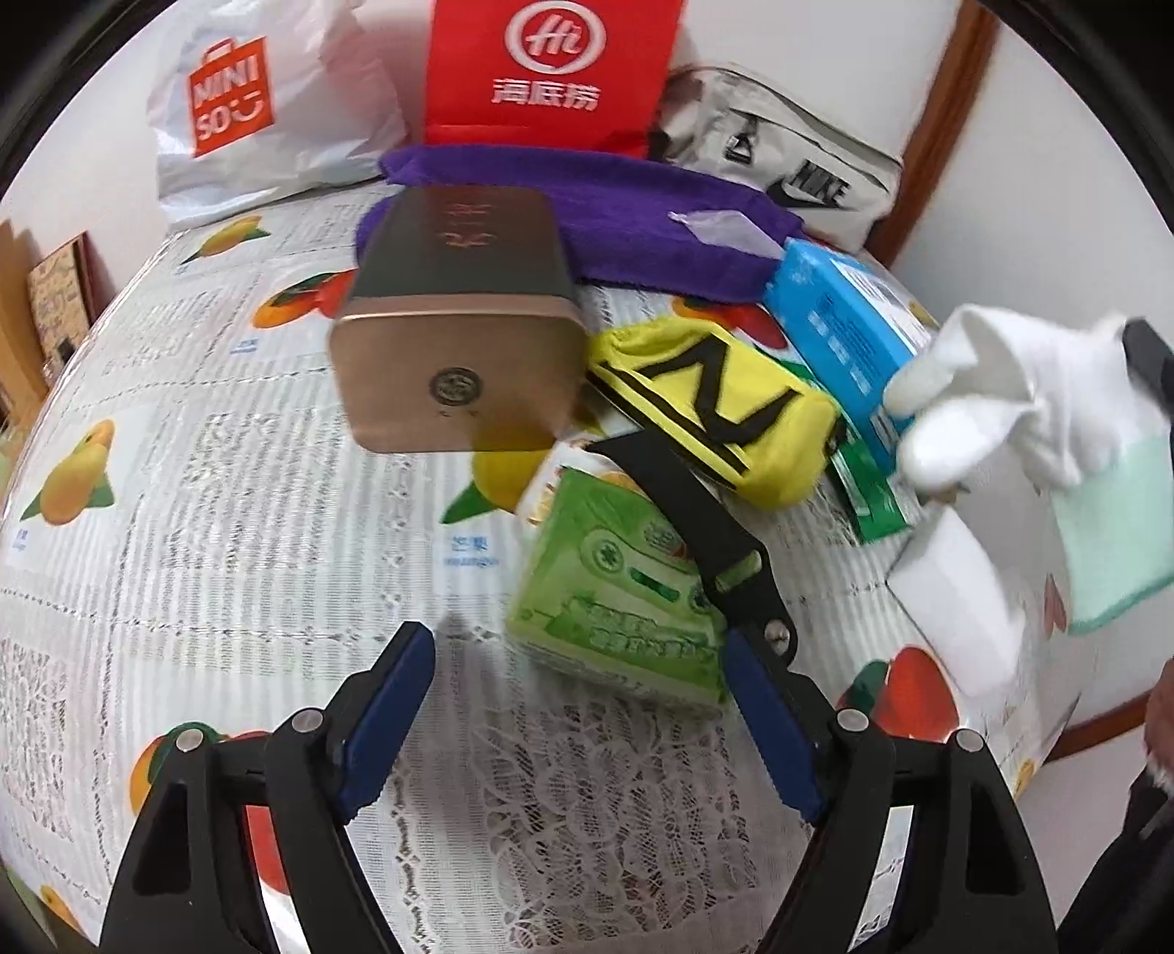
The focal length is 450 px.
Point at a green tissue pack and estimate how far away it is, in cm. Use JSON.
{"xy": [609, 604], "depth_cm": 11.5}
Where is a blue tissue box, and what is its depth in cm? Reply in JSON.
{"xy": [850, 323], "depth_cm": 20.4}
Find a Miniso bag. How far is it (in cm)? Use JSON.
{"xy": [850, 194], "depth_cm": 37.4}
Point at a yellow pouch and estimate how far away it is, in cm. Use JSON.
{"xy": [764, 432], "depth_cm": 15.1}
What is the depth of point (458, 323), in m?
0.12
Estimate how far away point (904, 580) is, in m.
0.17
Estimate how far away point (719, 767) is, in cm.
12.1
